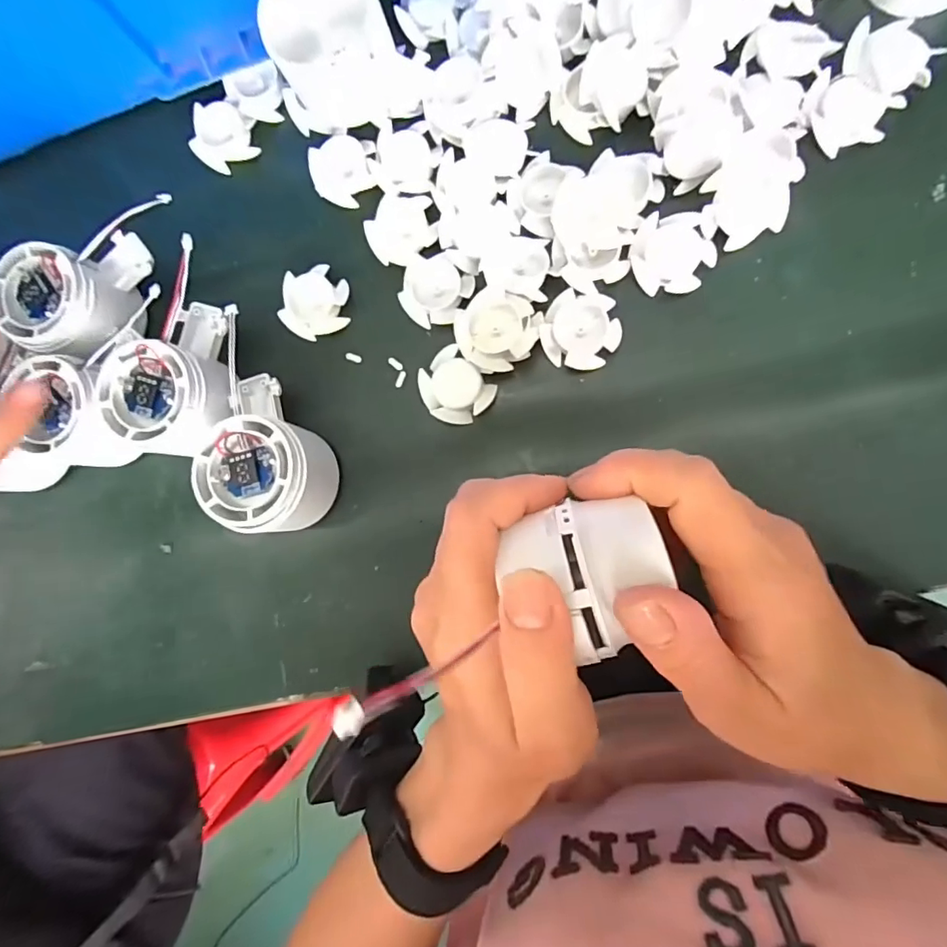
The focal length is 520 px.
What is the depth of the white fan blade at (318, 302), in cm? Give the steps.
Endpoints: (316, 265), (315, 341)
True span: about 4.4 cm
Span in the image = sqrt((316 - 315)^2 + (341 - 265)^2) = 76 px
Distance from the camera = focal length * true span / span in the image = 520 * 4.4 / 76 = 30.1 cm
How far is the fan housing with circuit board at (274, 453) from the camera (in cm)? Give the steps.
Endpoints: (264, 373), (264, 533)
True span: about 8.5 cm
Span in the image = 533 - 373 = 160 px
Distance from the camera = focal length * true span / span in the image = 520 * 8.5 / 160 = 27.6 cm
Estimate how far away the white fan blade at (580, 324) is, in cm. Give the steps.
Endpoints: (539, 329), (622, 329)
True span: about 4.4 cm
Span in the image = 622 - 539 = 83 px
Distance from the camera = focal length * true span / span in the image = 520 * 4.4 / 83 = 27.6 cm
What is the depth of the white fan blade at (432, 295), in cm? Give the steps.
Endpoints: (455, 264), (411, 319)
True span: about 3.9 cm
Span in the image = sqrt((455 - 411)^2 + (319 - 264)^2) = 70 px
Distance from the camera = focal length * true span / span in the image = 520 * 3.9 / 70 = 29.0 cm
